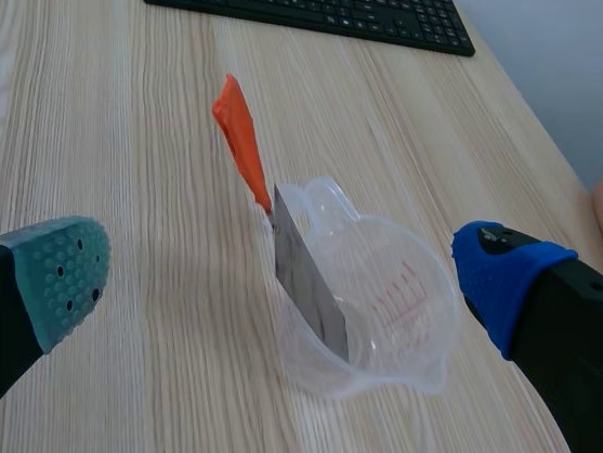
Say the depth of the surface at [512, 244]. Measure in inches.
3.6 in.
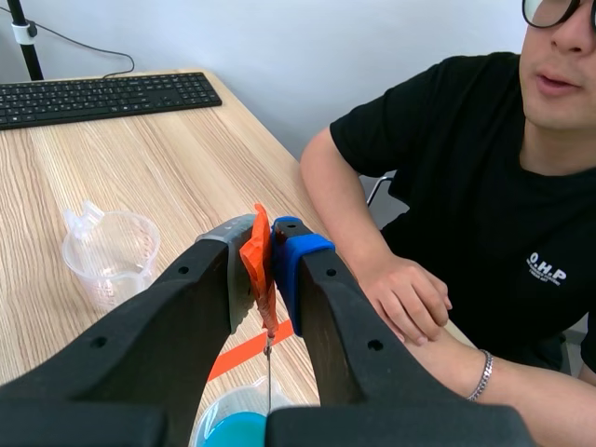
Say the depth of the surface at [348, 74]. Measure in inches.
33.2 in.
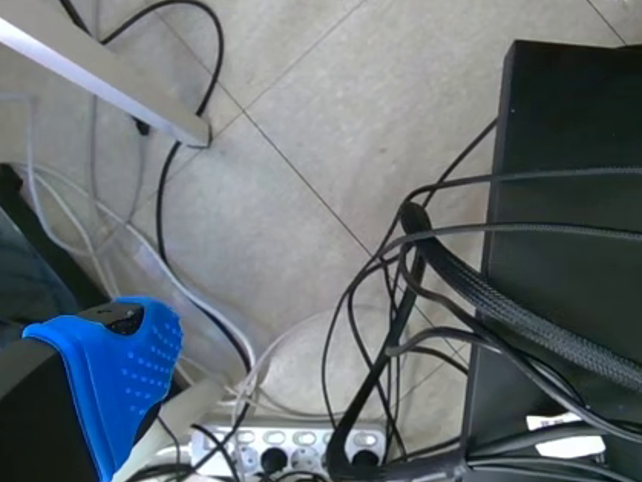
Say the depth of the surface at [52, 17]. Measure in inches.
18.6 in.
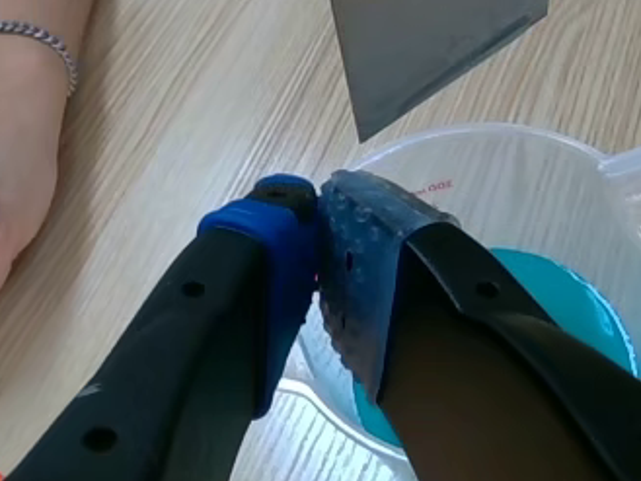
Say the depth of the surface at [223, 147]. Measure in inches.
13.7 in.
